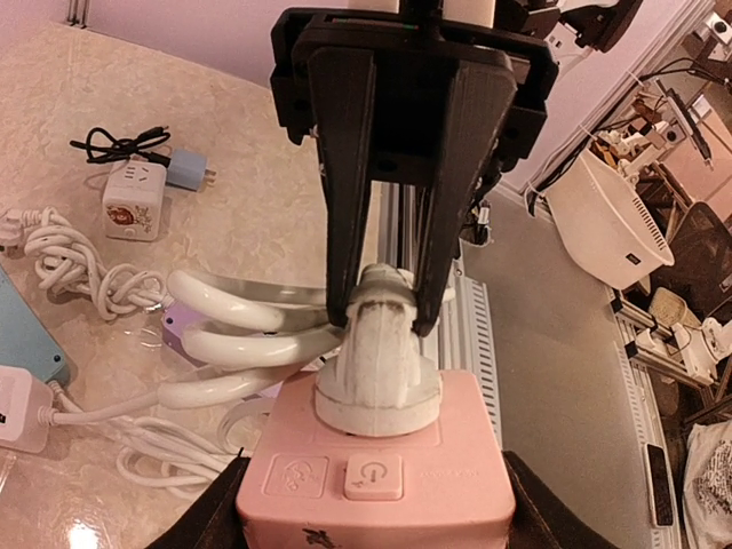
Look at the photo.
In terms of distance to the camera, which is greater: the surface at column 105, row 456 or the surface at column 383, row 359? The surface at column 105, row 456.
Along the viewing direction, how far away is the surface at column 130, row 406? 9.2 inches.
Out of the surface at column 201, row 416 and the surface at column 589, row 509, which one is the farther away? The surface at column 589, row 509.
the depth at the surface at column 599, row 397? 21.9 inches.
